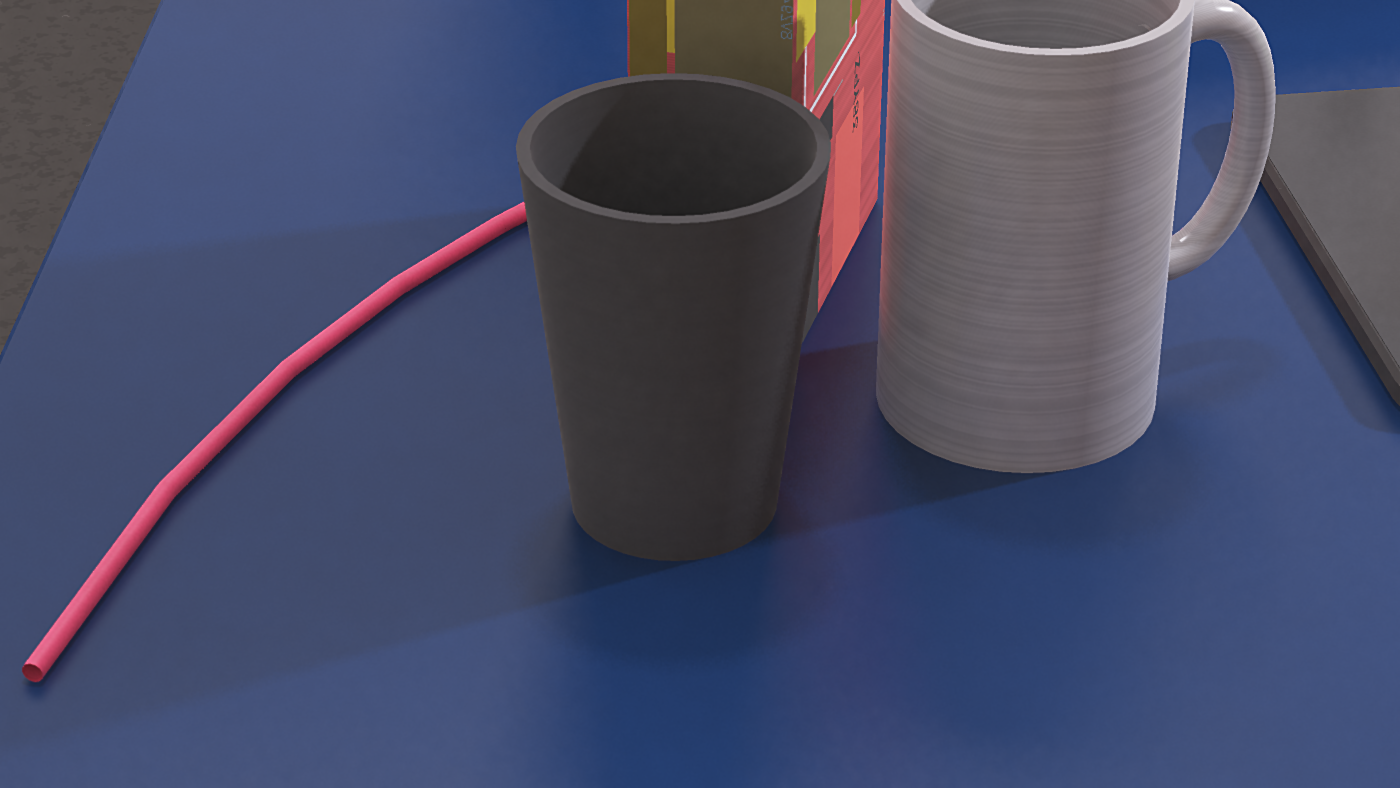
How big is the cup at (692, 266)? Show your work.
Actual size ≈ 10.7 cm
Edge pixels: (662, 74), (736, 548)
Size in pixels = sqrt((736 - 662)^2 + (548 - 74)^2) = 480 px
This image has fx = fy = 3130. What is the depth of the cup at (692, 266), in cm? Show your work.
Depth = focal length * actual size / size in pixels = 3130 * 10.7 / 480 = 69.8 cm
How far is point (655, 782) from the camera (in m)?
0.637
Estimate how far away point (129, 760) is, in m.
0.642
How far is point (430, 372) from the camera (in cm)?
76.7
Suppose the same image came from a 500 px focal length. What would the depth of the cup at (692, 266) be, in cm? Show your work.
Depth = focal length * actual size / size in pixels = 500 * 10.7 / 480 = 11.1 cm
